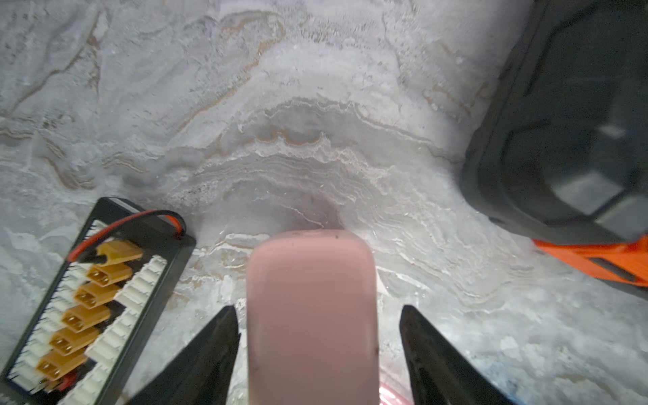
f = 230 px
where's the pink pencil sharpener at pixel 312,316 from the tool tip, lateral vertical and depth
left: 0.003 m, up: 0.010 m, back: 0.006 m

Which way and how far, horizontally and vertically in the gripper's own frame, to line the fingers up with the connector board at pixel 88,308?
left: 0.146 m, down: 0.038 m

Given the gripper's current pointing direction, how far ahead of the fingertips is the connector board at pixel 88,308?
0.034 m

